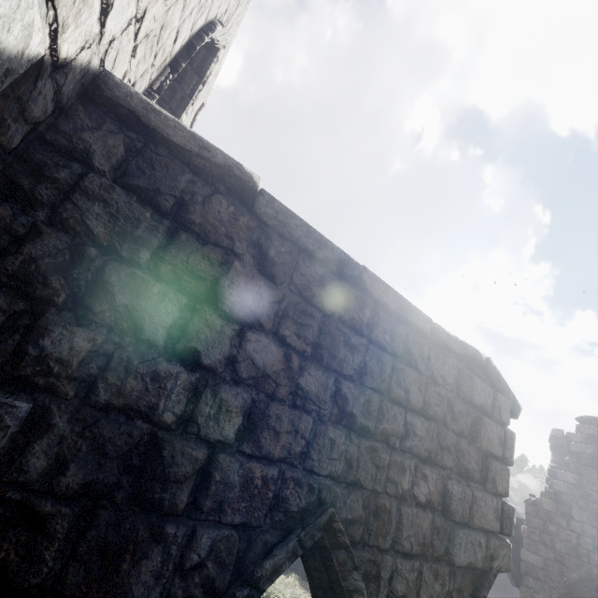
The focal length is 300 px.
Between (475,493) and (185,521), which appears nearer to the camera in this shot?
(185,521)

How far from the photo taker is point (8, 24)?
108 centimetres

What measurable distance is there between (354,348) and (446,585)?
2.62 m

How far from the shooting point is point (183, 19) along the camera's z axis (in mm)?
2709

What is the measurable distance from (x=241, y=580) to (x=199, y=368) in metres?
1.37

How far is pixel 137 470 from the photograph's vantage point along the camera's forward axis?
5.64 feet

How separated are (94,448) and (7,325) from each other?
778mm

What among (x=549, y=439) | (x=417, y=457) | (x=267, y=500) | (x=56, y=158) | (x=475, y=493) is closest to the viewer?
(x=56, y=158)

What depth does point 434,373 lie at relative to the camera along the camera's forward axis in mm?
3453

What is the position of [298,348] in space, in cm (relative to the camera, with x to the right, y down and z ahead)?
(0, 41, 246)

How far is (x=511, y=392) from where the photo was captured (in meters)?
4.35

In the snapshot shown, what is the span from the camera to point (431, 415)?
3297mm

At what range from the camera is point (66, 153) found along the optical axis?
5.77 ft

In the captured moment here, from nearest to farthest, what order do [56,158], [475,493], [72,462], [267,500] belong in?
[72,462] → [56,158] → [267,500] → [475,493]

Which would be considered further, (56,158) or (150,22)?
(150,22)

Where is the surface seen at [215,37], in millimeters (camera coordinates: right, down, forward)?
(-1113, -3477, 3980)

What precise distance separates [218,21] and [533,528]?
62.0 feet

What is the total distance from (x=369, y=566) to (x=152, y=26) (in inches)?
182

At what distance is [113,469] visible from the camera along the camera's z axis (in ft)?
5.44

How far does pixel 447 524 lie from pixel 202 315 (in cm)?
338

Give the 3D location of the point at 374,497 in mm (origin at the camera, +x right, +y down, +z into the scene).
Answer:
(671, 1772, 2668)

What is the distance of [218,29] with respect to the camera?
11.9 ft
